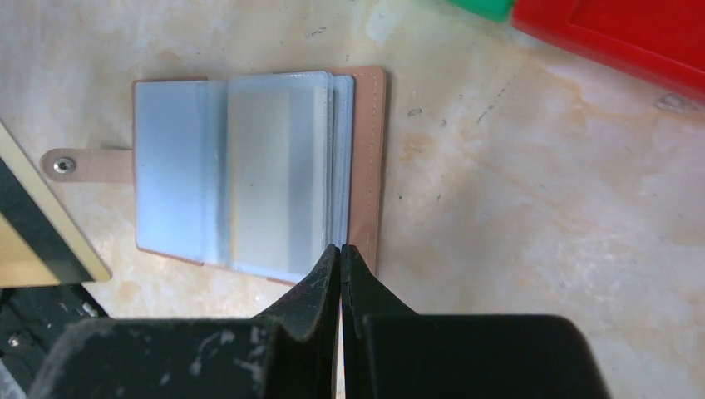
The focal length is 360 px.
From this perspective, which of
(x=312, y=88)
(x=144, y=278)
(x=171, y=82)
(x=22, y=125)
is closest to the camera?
(x=312, y=88)

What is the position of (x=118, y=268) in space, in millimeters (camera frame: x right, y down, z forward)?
(-159, 45, 241)

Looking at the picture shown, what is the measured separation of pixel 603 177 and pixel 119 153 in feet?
0.854

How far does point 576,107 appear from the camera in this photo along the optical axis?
128 mm

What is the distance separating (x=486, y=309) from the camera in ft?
0.479

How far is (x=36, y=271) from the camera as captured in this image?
10.2 centimetres

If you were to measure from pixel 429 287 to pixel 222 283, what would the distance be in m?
0.118

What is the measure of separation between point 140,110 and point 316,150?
0.382 ft

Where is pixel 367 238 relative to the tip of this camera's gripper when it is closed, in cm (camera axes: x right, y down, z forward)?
(1.0, -0.4, 1.2)

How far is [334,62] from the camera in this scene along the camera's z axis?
0.165m

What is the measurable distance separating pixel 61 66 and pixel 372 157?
242 mm

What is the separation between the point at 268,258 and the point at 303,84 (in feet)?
0.271

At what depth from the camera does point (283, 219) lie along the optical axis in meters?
0.169

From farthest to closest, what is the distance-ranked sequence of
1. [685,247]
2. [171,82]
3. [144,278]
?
[144,278] > [171,82] > [685,247]

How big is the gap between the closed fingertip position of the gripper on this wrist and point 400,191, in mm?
36

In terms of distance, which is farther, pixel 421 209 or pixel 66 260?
pixel 421 209

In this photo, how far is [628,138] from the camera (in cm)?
12.3

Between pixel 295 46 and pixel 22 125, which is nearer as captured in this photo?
pixel 295 46

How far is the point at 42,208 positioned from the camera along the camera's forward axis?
0.088 meters

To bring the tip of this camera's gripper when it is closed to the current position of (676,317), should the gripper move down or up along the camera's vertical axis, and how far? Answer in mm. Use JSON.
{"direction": "down", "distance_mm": 19}

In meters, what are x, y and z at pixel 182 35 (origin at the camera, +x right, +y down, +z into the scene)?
(-0.096, -0.094, 0.201)

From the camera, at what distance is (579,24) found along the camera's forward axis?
9.7 cm

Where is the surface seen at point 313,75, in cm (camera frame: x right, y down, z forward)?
(-1.7, -5.5, 15.6)

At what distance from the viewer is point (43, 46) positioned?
0.835 feet

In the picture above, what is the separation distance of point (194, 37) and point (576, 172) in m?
0.199

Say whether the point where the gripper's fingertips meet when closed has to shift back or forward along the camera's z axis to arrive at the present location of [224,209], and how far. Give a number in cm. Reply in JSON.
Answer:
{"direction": "forward", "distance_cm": 3.8}

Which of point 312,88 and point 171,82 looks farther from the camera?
point 171,82
